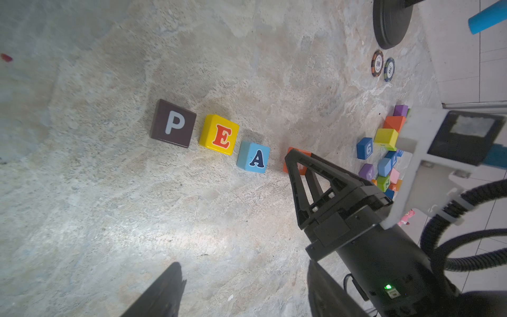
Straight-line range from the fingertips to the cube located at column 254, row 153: 112 millimetres.
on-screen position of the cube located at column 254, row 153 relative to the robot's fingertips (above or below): Above.
